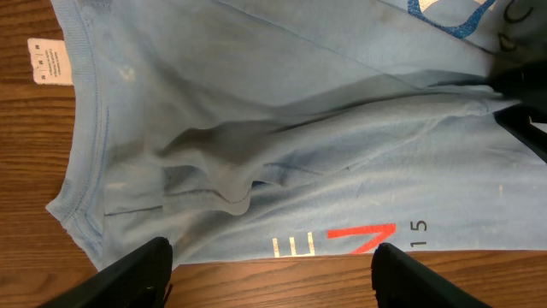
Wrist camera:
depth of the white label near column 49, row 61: 17cm
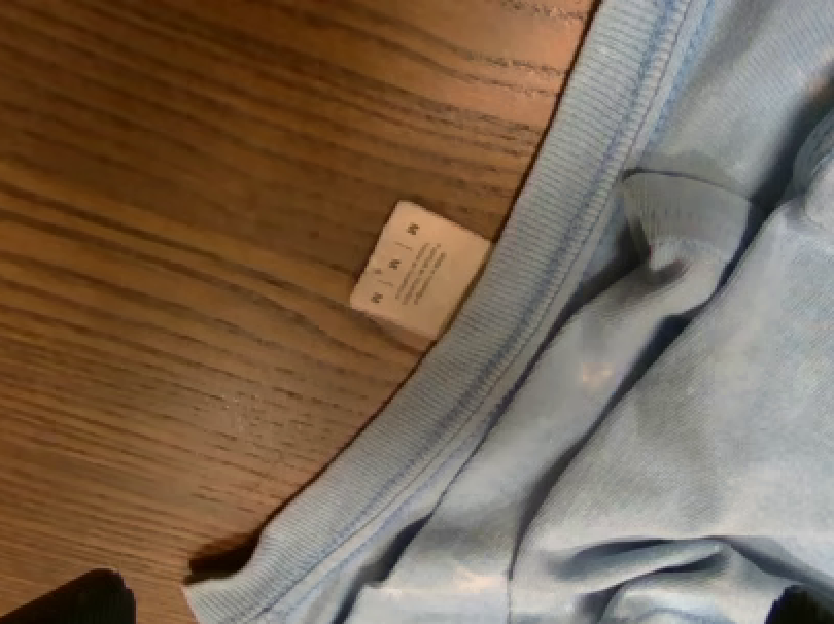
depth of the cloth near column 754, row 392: 15cm
